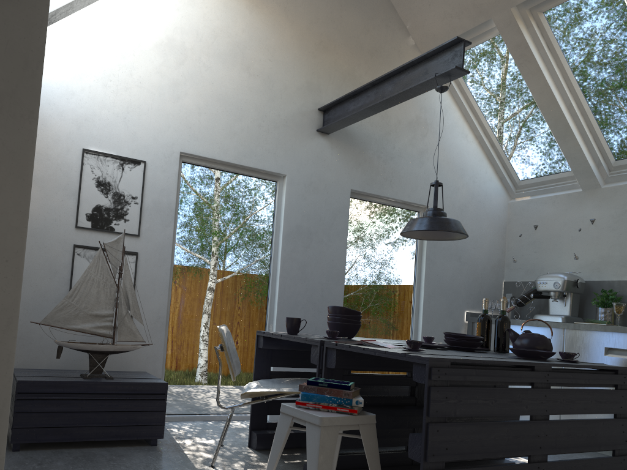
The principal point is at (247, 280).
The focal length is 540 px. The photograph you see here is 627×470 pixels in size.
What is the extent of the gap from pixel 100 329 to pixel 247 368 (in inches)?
59.5

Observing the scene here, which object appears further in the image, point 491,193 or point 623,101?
point 491,193

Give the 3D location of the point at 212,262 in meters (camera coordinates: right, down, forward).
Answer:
(-0.29, -0.15, 4.44)

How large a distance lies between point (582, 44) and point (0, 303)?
16.2ft

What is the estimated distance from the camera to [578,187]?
5311 mm

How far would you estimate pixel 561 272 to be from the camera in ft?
17.5

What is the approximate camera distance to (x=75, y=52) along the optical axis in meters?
3.88

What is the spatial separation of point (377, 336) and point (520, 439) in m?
2.69

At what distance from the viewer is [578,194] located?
524 cm

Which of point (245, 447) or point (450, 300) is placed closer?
point (245, 447)

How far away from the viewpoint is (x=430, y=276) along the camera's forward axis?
17.7 feet

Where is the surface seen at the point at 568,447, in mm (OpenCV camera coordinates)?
(1587, 827, 2661)

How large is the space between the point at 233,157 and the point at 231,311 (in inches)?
50.4

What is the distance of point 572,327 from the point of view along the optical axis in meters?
4.61

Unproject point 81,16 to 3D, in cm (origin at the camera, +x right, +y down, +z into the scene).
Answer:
(-119, -192, 390)

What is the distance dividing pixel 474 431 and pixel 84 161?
3059mm

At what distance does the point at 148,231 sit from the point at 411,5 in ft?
11.2

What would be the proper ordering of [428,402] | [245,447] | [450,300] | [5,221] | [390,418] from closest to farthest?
[5,221] → [428,402] → [390,418] → [245,447] → [450,300]

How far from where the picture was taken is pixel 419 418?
3104mm

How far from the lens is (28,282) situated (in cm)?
372

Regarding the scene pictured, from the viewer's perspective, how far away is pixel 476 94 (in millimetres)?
5497

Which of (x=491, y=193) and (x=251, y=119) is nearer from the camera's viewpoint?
(x=251, y=119)

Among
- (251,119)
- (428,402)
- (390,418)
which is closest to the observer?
(428,402)
